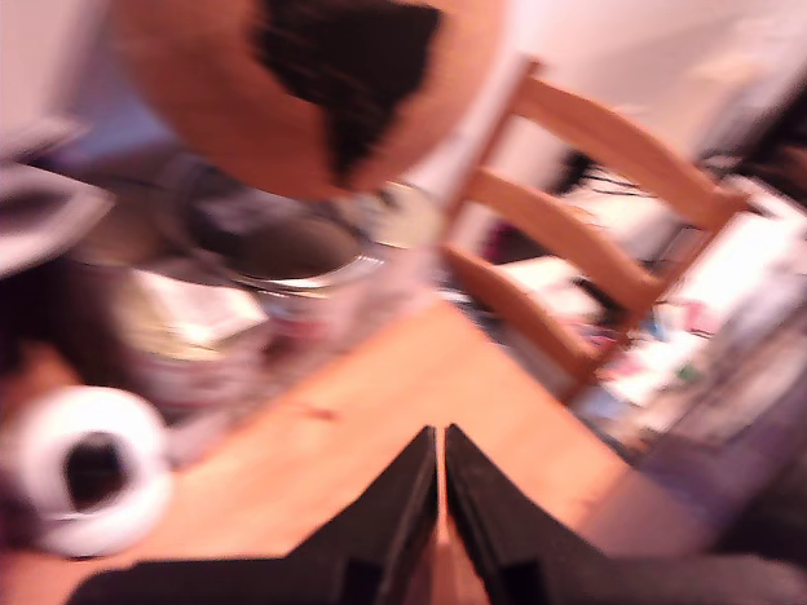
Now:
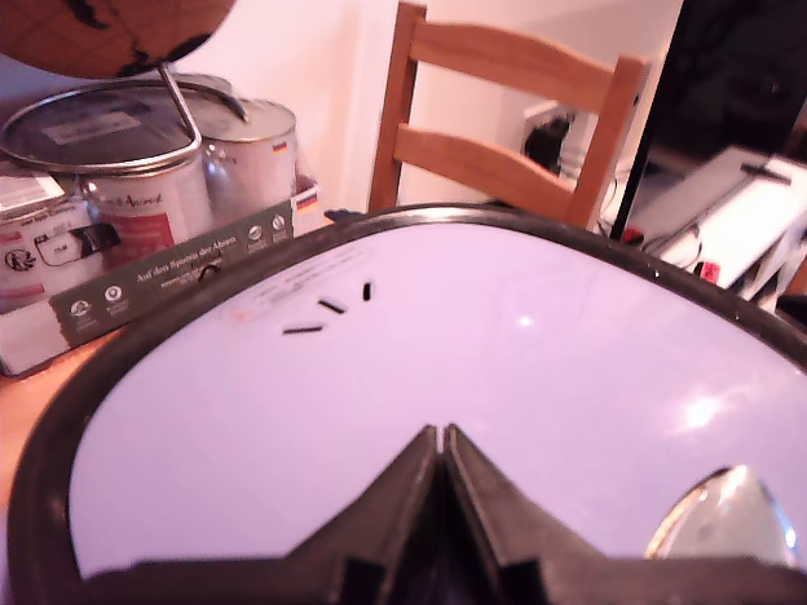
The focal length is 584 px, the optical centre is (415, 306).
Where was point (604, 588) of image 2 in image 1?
on the gripper
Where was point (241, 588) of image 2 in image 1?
on the gripper
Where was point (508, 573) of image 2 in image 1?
on the gripper
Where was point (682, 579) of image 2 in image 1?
on the gripper
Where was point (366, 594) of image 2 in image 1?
on the gripper
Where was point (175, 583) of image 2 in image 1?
on the gripper
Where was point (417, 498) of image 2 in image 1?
on the gripper
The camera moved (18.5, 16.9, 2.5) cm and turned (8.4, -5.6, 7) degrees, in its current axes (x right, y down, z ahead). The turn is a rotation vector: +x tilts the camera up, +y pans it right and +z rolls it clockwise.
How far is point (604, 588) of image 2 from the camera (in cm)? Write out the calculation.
Match in image 1: it moves with the camera, so can't triangulate
Depth by eye ~ 5.3 cm
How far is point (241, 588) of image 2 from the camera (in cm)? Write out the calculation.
Match in image 1: it moves with the camera, so can't triangulate
Depth by eye ~ 5.5 cm
